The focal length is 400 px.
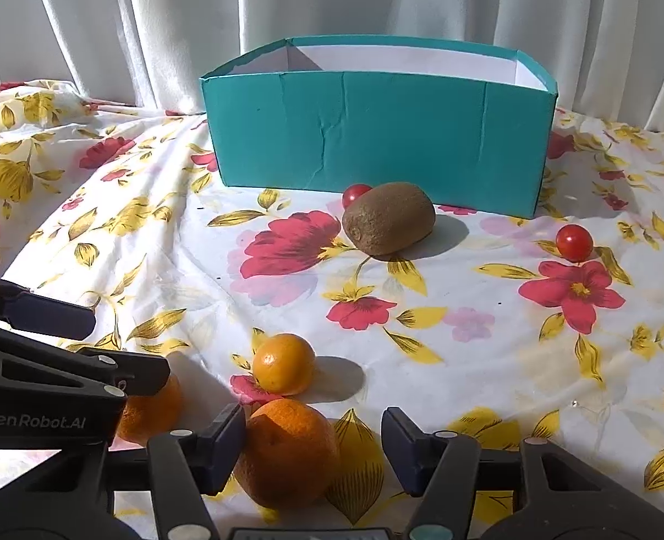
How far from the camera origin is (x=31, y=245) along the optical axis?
34.9 centimetres

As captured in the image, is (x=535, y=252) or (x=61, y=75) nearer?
(x=535, y=252)

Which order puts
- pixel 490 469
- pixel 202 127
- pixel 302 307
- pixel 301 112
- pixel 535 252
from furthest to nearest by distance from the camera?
pixel 202 127 > pixel 301 112 > pixel 535 252 > pixel 302 307 > pixel 490 469

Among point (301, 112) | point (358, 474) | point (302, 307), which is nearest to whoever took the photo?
point (358, 474)

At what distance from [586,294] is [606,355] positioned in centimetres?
5.3

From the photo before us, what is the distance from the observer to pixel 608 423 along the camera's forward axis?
0.566ft

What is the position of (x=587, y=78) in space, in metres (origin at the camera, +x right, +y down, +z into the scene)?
(0.394, -0.307, 0.493)

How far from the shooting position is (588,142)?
1.465 feet

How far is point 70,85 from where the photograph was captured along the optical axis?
0.540m

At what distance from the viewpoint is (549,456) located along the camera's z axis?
2.98 inches

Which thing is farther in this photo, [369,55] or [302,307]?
[369,55]

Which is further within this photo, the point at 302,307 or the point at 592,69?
the point at 592,69

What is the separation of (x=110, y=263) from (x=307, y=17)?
1.352 ft

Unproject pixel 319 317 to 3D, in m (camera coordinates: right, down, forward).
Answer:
(-0.007, 0.028, 0.243)

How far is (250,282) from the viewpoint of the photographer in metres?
0.272

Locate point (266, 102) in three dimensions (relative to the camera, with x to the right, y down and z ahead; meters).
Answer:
(-0.051, -0.137, 0.311)

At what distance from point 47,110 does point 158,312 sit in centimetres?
47.4

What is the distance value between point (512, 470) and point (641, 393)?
6.97 inches

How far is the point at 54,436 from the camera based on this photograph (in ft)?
0.276

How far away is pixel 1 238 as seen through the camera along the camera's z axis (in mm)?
352

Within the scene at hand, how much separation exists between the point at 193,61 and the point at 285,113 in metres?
0.310

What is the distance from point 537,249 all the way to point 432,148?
4.33 inches

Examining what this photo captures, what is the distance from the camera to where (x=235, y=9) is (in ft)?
1.543
